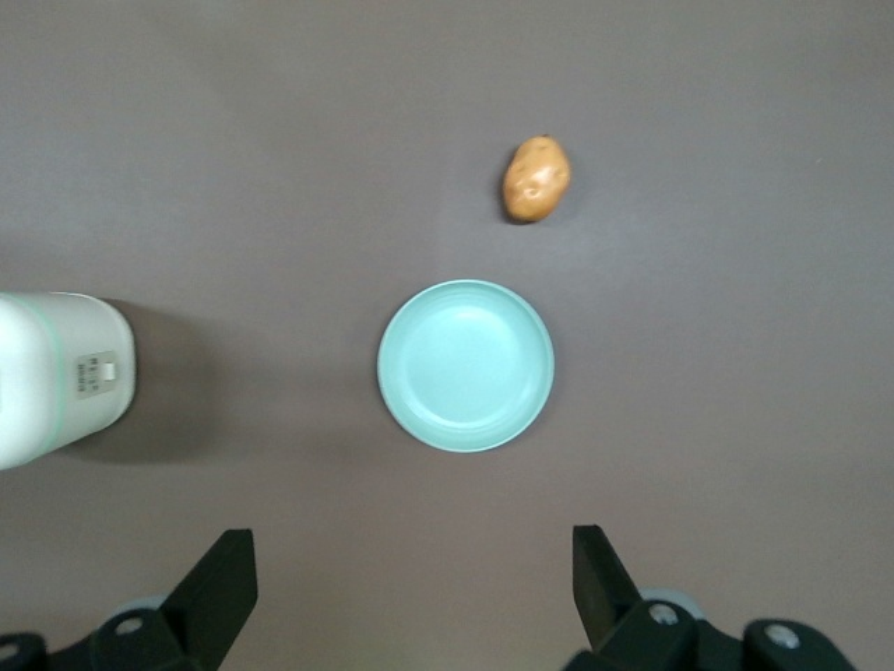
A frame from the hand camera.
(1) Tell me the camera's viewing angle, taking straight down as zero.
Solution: ~5°
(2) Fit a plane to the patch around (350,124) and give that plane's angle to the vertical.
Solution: ~90°
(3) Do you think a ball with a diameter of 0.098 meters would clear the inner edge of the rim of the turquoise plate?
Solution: Yes
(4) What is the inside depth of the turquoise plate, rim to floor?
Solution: ~0.016 meters
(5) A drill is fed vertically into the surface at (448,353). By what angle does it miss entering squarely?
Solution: ~1°
